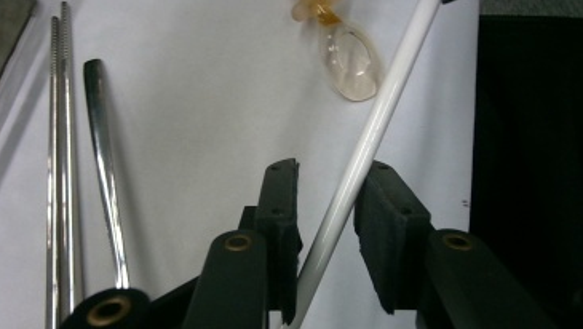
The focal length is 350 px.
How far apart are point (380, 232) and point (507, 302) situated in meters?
0.032

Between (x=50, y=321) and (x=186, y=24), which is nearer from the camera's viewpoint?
(x=50, y=321)

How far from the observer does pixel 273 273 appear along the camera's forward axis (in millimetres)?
77

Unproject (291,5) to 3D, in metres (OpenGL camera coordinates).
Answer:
(0.000, 0.086, -0.187)

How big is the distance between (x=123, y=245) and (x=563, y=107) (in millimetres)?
260

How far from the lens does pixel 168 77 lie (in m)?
0.181

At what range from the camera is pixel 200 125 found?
0.171 m

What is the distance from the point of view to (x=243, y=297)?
2.22 inches

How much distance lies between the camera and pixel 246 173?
161 millimetres

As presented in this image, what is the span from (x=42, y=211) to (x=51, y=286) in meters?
0.036

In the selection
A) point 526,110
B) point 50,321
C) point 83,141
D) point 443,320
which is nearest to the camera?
point 443,320

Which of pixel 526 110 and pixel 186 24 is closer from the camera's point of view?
pixel 186 24

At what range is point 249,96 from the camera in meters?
0.172

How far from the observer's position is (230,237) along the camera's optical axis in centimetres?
7.3

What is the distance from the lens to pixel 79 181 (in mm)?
168

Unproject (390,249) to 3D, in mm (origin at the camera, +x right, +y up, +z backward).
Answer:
(22, -19, -76)

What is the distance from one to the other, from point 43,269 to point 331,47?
0.170 metres
